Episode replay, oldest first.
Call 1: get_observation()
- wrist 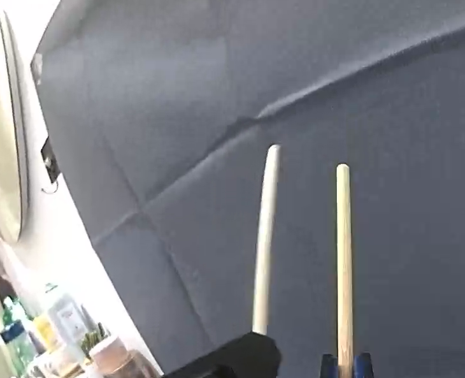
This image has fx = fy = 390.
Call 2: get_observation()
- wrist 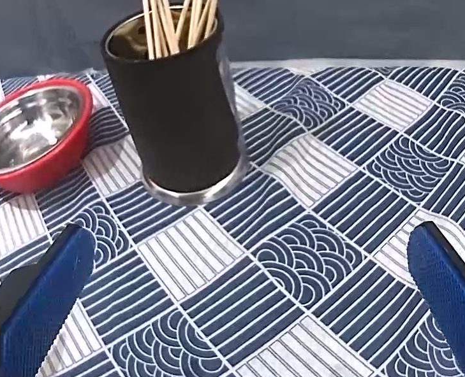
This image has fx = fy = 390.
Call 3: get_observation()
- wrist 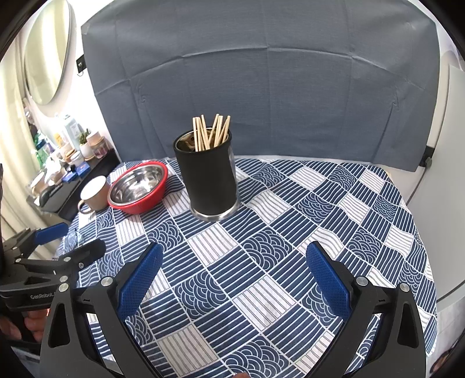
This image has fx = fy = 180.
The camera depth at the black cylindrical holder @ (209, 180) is 31 centimetres.
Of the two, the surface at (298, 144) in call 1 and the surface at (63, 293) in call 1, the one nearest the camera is the surface at (298, 144) in call 1.
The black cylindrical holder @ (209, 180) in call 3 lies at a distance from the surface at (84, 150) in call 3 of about 61 centimetres.
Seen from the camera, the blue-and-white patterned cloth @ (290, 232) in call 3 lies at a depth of 33 centimetres.
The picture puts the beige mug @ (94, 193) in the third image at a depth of 39 centimetres.
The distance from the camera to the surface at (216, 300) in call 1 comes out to 38 centimetres.
